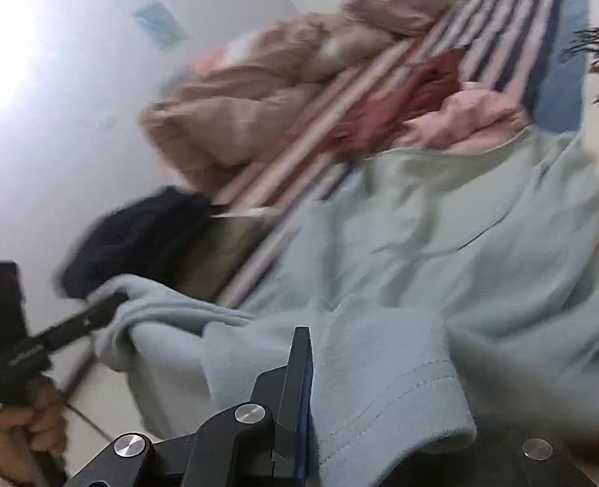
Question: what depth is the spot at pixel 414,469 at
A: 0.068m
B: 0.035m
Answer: A

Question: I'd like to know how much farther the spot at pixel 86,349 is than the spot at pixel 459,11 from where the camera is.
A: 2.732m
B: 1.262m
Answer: B

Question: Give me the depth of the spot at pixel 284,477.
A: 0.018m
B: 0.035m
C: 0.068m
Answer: C

